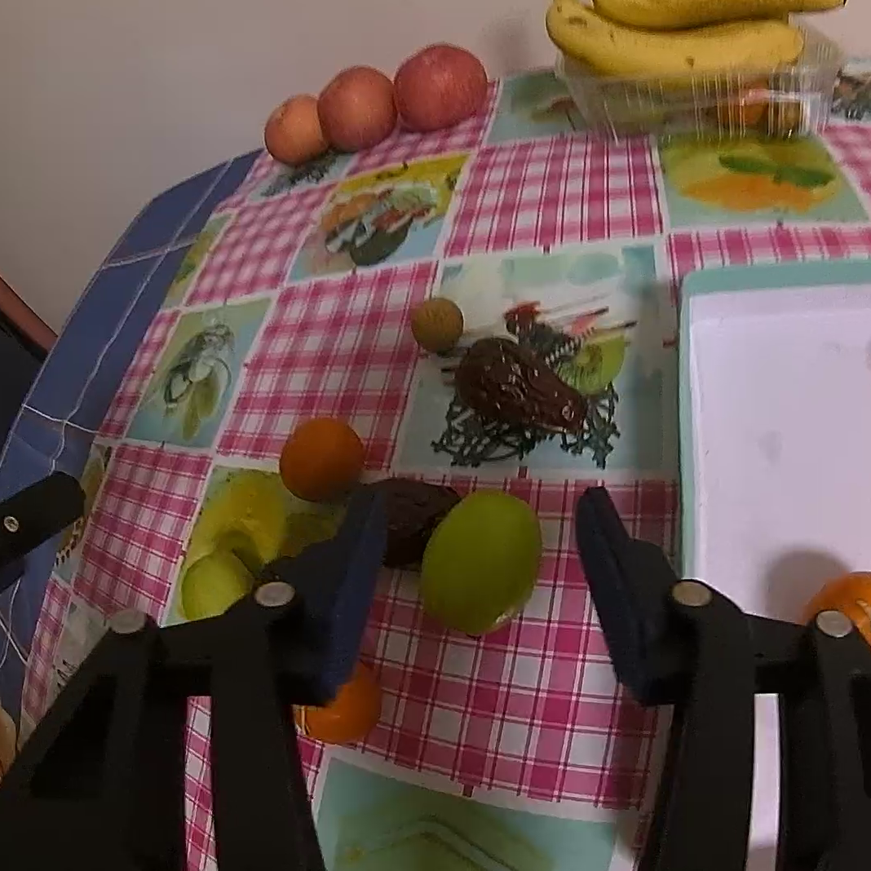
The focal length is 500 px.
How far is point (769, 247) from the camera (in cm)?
20.3
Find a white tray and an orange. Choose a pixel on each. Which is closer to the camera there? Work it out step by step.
White tray: at (843, 467), depth ≈ 14.5 cm
Orange: at (322, 457), depth ≈ 19.8 cm
Compare the depths: 14.5 < 19.8
Closer: white tray
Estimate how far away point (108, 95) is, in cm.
47.3
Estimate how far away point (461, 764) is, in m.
0.14
